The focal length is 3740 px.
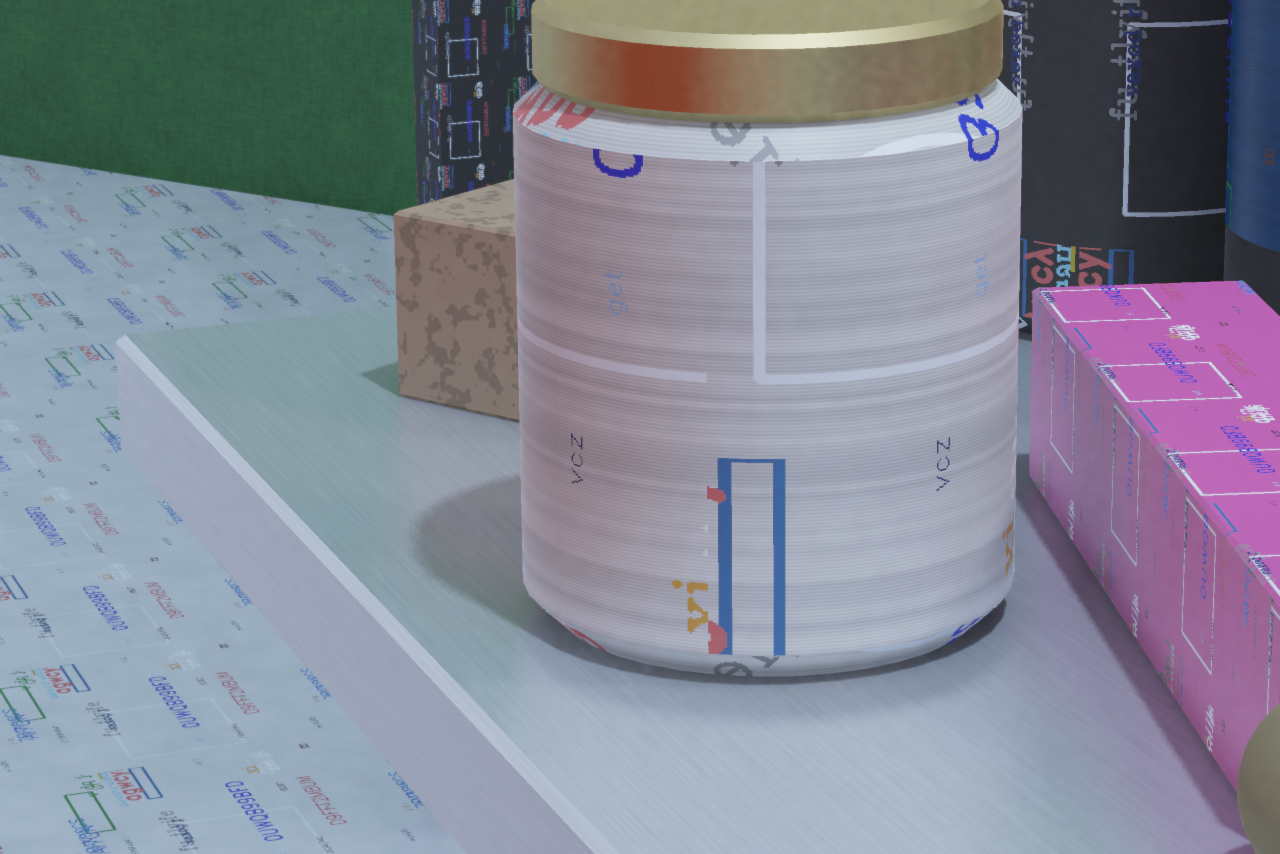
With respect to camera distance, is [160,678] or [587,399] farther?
[160,678]

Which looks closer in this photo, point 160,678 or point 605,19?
point 605,19

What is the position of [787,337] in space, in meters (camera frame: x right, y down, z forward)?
(0.025, -0.015, 0.623)

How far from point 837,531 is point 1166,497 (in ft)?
0.183

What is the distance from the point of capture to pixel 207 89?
4.597 meters

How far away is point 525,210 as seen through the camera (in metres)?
0.648

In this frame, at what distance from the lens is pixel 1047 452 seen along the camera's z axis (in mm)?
734

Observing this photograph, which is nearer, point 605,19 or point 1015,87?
point 605,19

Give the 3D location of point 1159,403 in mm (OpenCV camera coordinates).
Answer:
(92, -4, 662)

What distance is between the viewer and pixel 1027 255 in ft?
2.782

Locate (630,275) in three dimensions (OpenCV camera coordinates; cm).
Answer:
(-0.2, -2.5, 62.7)

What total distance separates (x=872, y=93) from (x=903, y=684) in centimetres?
10.2

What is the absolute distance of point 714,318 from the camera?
62.3 cm

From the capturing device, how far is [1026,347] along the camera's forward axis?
2.788 ft

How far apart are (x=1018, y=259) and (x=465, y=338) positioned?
0.580ft

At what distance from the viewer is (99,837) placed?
2650mm

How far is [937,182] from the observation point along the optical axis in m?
0.625

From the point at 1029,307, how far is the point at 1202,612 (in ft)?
0.814

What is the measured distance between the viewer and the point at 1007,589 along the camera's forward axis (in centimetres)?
66.8

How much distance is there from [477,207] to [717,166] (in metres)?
0.198

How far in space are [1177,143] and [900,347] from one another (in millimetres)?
220

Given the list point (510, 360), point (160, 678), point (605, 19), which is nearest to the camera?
point (605, 19)

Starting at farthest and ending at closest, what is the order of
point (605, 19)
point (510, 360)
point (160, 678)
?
point (160, 678), point (510, 360), point (605, 19)
